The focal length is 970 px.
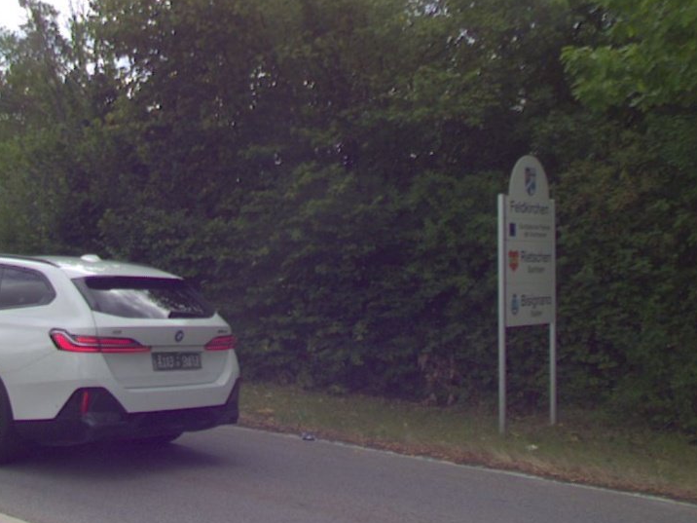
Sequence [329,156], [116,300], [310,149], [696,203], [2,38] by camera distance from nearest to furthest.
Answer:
[116,300]
[696,203]
[329,156]
[310,149]
[2,38]

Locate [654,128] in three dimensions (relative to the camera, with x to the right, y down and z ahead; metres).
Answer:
(3.09, -1.36, 10.89)

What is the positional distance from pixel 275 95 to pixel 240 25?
3.15 ft

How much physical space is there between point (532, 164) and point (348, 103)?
2.62 meters

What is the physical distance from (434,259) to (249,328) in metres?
4.63

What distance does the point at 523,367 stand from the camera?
11.0 metres

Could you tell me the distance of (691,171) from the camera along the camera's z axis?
11038 millimetres

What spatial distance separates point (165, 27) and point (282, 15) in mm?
1382

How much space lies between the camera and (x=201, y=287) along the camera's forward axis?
654 cm

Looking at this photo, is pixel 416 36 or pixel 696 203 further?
pixel 416 36

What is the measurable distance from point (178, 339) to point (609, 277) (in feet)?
18.5

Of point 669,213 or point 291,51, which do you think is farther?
point 291,51

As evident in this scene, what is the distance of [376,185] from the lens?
11.5 metres

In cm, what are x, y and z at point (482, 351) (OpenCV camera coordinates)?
(144, 97, 1152)

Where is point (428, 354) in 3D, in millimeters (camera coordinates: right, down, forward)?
(852, 1011, 11481)

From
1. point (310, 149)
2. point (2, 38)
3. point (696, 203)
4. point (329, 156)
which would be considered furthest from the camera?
point (2, 38)

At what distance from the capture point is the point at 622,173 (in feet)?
34.1

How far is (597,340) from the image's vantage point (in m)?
10.7

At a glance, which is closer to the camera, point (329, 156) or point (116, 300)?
point (116, 300)

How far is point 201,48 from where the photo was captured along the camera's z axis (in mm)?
11335

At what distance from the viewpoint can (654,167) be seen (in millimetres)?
10445

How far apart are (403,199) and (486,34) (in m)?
2.97

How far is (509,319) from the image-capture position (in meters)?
9.32
